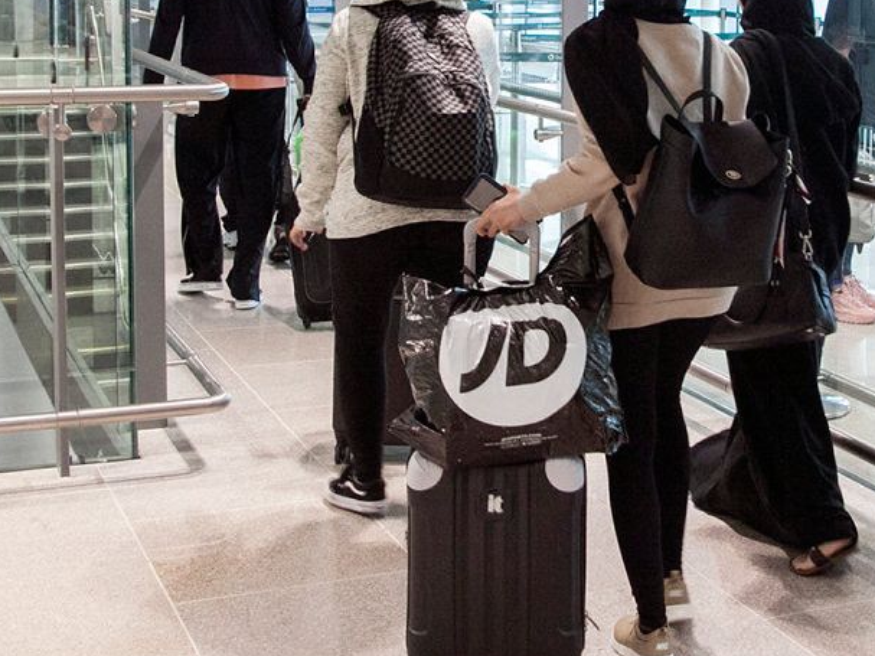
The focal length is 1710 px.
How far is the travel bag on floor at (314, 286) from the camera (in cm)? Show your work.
Opposite edges: (311, 238), (315, 324)
True span: about 24.8 cm
Span in pixels = sqrt((315 - 311)^2 + (324 - 238)^2) = 86 px
Distance = focal length * true span / span in pixels = 1710 * 24.8 / 86 = 493.1 cm
